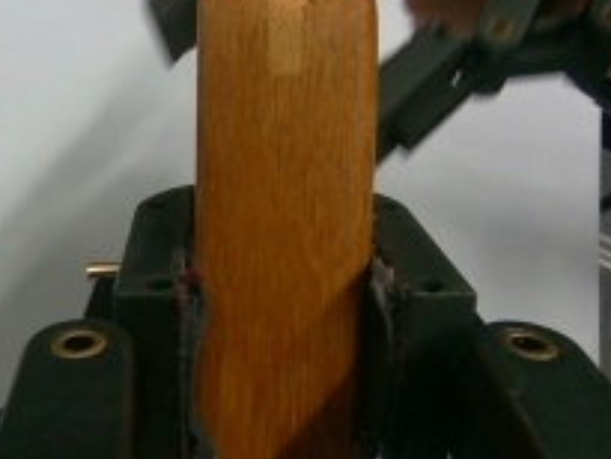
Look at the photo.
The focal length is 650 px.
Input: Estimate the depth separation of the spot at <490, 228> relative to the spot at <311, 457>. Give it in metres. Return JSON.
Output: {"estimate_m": 0.280}
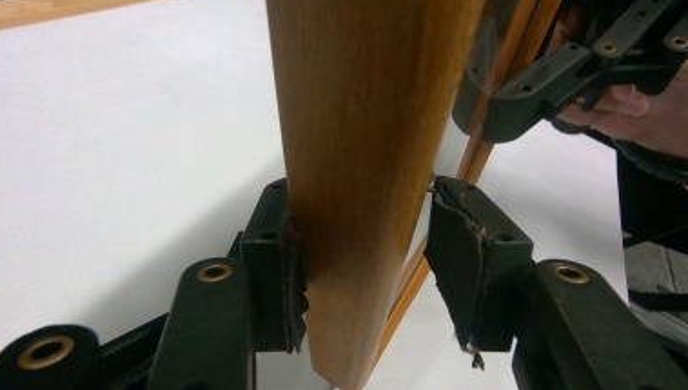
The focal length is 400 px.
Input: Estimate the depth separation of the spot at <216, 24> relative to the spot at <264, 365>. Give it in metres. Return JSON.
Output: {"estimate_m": 0.232}
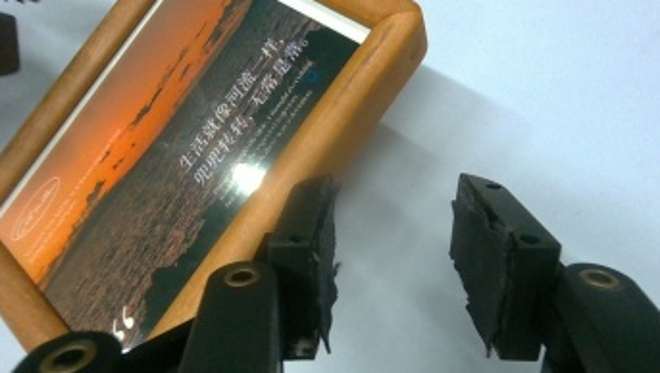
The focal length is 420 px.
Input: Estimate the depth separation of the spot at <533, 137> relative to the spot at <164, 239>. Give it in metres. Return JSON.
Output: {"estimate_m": 0.027}
